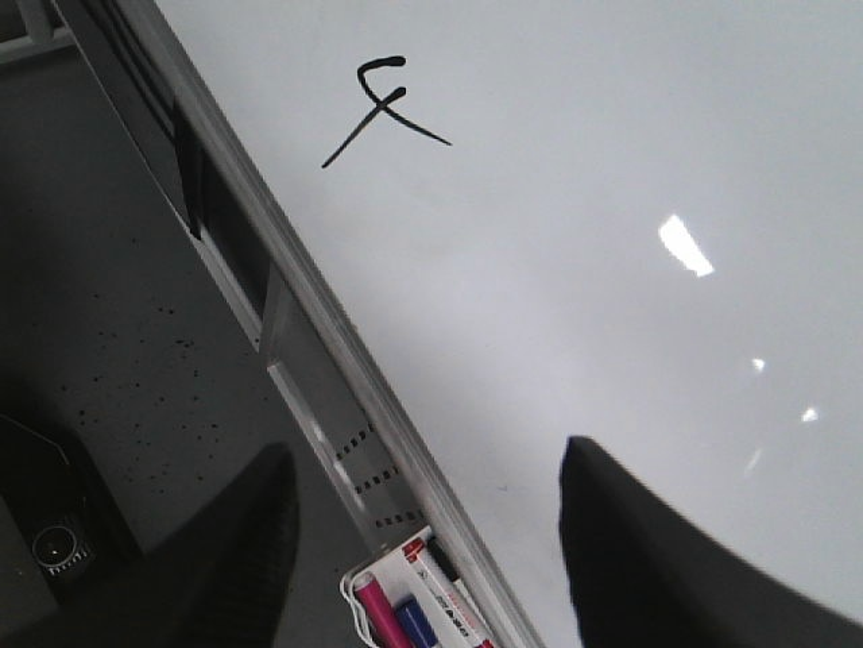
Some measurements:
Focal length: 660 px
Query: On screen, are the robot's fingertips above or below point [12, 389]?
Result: The robot's fingertips appear below point [12, 389] in the shot.
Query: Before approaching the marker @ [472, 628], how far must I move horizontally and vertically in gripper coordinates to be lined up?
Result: Shift 26 mm to the right and 278 mm down.
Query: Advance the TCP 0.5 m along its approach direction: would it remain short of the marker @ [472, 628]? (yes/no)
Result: No
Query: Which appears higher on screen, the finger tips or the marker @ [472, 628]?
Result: In the camera image, the finger tips appear higher than the marker @ [472, 628].
